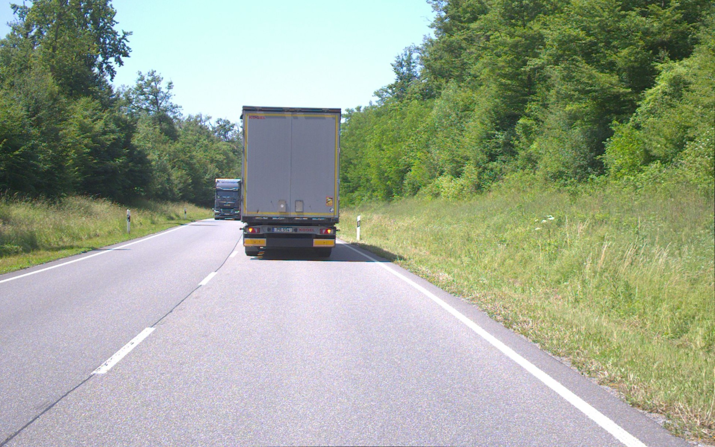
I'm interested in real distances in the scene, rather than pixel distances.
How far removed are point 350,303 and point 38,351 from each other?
7.21 meters

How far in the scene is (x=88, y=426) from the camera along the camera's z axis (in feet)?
28.3

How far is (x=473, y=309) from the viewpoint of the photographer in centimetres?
1852

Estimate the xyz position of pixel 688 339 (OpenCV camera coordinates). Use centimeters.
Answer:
(380, 136, 1459)

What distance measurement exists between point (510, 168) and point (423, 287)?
42502 mm

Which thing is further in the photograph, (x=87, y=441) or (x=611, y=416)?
(x=611, y=416)

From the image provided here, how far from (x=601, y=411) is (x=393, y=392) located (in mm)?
1747

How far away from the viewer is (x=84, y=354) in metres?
12.8

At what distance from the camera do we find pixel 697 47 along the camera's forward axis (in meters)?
41.8

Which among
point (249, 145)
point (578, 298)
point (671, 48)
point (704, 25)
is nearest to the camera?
point (578, 298)

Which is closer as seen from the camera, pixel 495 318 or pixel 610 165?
pixel 495 318

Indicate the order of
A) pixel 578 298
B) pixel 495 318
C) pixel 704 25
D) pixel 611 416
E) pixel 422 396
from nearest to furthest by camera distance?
1. pixel 611 416
2. pixel 422 396
3. pixel 495 318
4. pixel 578 298
5. pixel 704 25

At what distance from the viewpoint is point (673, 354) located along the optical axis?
13.1m

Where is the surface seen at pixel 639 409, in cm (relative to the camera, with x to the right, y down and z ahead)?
(214, 142, 959)

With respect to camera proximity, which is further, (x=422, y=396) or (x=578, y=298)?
(x=578, y=298)

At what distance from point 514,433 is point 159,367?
4.37 metres

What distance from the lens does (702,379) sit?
37.5 feet

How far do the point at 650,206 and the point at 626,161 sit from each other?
6.99 m

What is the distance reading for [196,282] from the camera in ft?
78.6

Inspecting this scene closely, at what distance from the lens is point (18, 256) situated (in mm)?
32144

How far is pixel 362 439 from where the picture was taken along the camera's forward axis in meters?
8.26

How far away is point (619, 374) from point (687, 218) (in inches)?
678

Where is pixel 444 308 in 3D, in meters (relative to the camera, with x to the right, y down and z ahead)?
(1.30, 1.31, 18.63)
